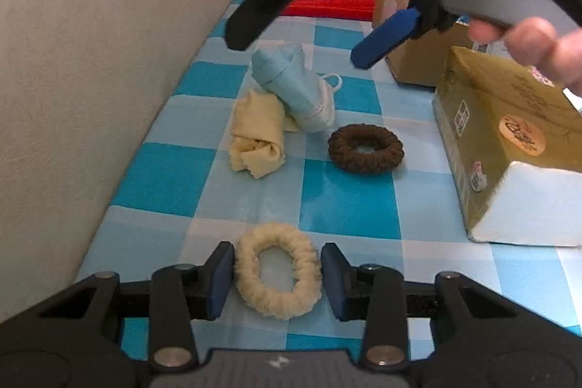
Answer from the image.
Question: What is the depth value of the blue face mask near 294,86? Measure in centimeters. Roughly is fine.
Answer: approximately 20 cm

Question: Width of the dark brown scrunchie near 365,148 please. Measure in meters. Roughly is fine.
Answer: approximately 0.05 m

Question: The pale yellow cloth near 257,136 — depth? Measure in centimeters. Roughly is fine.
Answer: approximately 20 cm

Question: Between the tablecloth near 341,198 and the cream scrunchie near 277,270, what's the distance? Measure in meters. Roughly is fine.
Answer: approximately 0.06 m

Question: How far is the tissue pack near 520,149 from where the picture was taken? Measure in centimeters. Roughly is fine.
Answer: approximately 15 cm

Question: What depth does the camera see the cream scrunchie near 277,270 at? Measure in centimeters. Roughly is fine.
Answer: approximately 16 cm

